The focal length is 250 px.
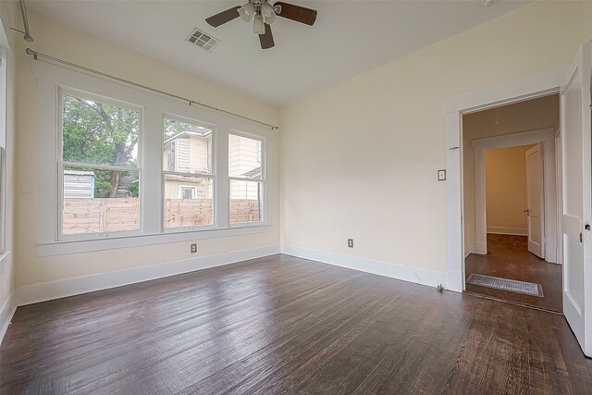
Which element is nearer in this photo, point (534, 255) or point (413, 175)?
point (413, 175)

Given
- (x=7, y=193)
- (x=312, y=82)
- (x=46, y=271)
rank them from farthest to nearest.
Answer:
(x=312, y=82)
(x=46, y=271)
(x=7, y=193)

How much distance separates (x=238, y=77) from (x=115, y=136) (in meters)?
1.89

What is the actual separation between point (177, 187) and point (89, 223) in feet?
3.65

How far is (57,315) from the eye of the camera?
2295 mm

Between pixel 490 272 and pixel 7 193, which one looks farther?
pixel 490 272

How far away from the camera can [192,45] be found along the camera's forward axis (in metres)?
3.12

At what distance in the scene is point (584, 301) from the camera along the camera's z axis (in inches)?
68.3

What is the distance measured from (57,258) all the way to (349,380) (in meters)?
3.14

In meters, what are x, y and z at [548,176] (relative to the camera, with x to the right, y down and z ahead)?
(4.19, -0.35, 4.22)

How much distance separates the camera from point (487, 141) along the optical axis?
16.0ft

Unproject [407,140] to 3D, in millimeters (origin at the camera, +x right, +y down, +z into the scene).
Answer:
(1467, -755, 3350)

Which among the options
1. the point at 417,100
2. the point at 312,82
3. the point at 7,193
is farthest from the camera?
the point at 312,82

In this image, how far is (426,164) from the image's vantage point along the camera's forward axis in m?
3.17

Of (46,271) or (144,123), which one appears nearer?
(46,271)

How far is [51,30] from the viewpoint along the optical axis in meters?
2.70

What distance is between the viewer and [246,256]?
4480 mm

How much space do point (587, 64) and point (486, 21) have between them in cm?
142

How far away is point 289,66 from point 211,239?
9.33 ft

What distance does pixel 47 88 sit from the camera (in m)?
2.68

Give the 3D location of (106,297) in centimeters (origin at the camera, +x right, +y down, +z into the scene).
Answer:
(-204, 108, 274)

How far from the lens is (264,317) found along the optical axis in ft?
7.43

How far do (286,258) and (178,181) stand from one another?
223 centimetres
